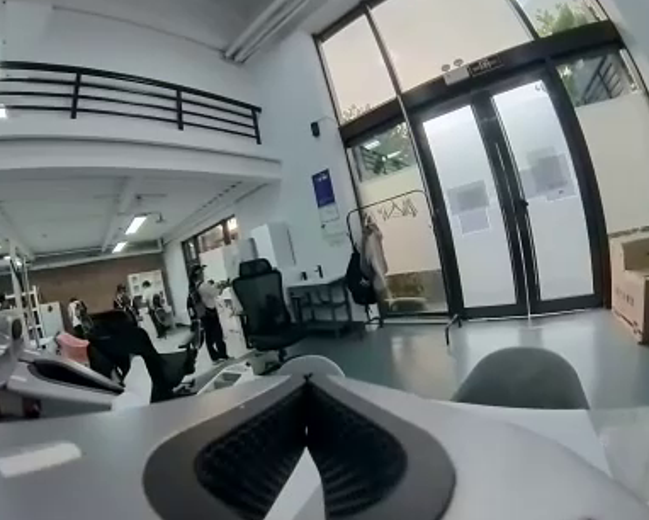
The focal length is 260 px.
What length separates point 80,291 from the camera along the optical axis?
13.124 ft

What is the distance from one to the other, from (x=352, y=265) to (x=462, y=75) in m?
2.342

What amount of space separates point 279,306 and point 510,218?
240.7 cm

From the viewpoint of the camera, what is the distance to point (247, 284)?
2328mm

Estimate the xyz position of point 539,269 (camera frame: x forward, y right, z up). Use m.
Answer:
(2.059, 2.048, -0.105)

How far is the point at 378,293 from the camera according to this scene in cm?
282.1

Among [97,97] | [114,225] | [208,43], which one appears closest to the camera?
[97,97]

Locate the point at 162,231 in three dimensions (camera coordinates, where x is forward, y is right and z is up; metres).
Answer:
(4.782, -3.403, 0.572)

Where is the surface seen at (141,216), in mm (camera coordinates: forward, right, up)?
(3364, -2796, 651)

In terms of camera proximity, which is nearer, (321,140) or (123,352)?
(123,352)

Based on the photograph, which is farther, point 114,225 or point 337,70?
point 114,225

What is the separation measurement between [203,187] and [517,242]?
4.182m

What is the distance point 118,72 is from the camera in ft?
6.600

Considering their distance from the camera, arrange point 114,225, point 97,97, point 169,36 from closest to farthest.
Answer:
1. point 97,97
2. point 169,36
3. point 114,225

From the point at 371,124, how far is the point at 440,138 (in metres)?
0.841

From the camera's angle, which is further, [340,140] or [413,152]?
[340,140]

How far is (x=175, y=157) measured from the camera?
7.812 feet

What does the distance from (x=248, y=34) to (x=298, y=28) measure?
754mm

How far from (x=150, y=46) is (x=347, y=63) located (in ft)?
8.736

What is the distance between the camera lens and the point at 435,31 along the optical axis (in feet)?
6.991

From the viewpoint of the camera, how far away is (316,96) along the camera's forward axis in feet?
9.670

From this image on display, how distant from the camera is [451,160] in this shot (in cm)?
241.8

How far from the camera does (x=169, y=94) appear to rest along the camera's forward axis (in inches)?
98.06
